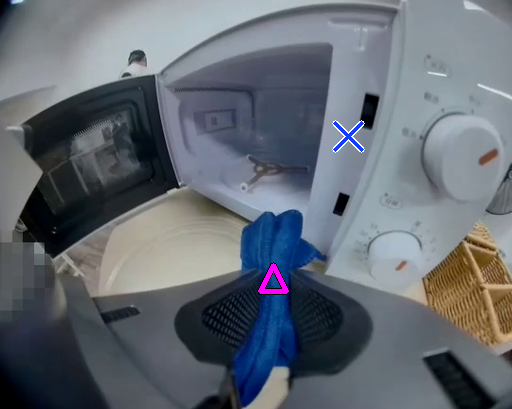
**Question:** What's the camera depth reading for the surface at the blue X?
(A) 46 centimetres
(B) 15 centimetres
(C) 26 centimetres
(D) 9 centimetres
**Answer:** D

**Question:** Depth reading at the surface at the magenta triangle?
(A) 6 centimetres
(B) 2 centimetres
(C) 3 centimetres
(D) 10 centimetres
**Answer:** D

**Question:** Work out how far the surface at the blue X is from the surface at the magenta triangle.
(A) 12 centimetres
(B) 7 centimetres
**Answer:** A

